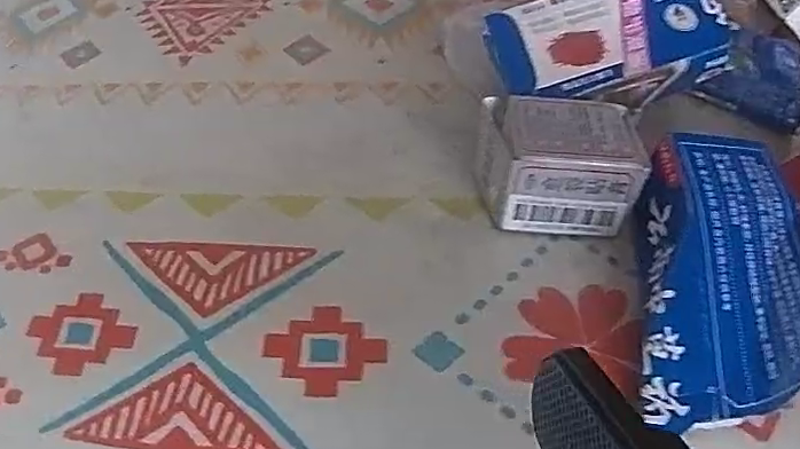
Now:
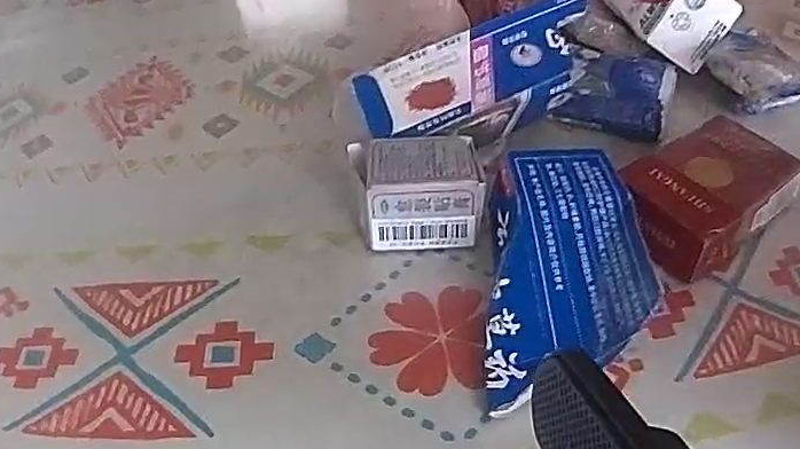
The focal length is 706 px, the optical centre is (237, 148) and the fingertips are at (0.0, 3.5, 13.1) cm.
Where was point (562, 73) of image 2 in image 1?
[719, 46]
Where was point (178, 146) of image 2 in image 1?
[255, 70]
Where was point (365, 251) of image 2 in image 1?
[491, 228]
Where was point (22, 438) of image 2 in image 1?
[65, 444]
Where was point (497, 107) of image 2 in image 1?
[650, 74]
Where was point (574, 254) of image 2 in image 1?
[742, 268]
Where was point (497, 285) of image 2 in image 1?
[658, 295]
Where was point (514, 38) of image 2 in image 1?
out of view
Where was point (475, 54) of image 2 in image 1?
[625, 7]
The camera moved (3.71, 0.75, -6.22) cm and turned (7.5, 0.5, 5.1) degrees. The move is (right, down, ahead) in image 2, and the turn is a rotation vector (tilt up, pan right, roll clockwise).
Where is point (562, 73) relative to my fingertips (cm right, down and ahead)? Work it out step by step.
Same point in image 1: (719, 46)
Lens distortion: too large to triangulate
Estimated depth: about 29.6 cm
Right of the camera: about 14.8 cm
Down from the camera: about -3.4 cm
Offset = (right, down, depth) - fingertips = (14.8, -3.4, 29.6) - (0.0, 3.5, 13.1) = (14.8, -6.9, 16.5) cm
Between the fingers? no
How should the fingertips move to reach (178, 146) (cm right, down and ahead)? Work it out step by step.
Same point in image 1: (255, 70)
Lens distortion: small
With the camera's turn undone = (255, 70) rotated by (-7.5, -0.5, -5.1) degrees = (246, 162)
Disparity in x = 246 - 178 = 68 px
Pixels from centre = 246 - 237 = 9 px
Depth = (focal length * move right - pixels from centre * move ahead) / disparity = (706 * 3.71 - 9 * (-6.22)) / 68 = (2619.26 - (-55.98)) / 68 = 2675.24 / 68 = 39.3 cm
Right of the camera = (x - centre x) * depth / focal length = (178 - 237) * 39.3 / 706 = -3.3 cm
Down from the camera = (y - centre y) * depth / focal length = (146 - 148) * 39.3 / 706 = -0.1 cm
Offset = (right, down, depth) - fingertips = (-3.3, -0.1, 39.3) - (0.0, 3.5, 13.1) = (-3.3, -3.6, 26.2) cm
Between the fingers? no
